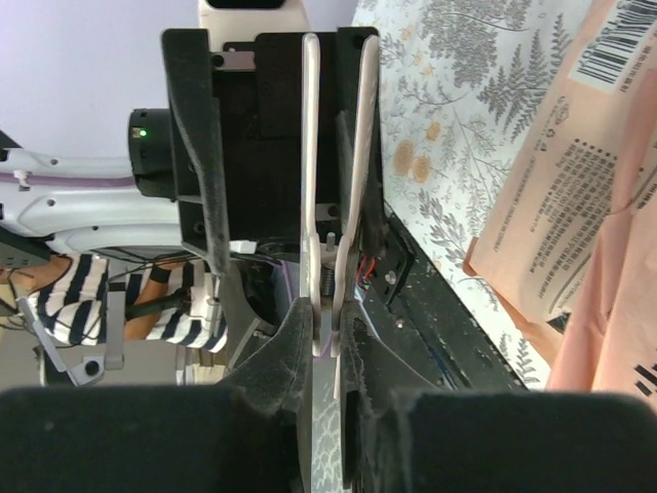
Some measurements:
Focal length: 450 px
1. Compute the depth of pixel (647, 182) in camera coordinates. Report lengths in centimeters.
19.7 cm
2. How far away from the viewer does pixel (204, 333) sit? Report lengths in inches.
59.1 in
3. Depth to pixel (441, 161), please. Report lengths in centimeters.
42.6 cm
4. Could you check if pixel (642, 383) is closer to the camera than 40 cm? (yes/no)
yes
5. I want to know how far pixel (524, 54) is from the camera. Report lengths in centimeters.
33.9 cm
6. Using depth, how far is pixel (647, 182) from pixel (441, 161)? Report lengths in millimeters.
238 mm
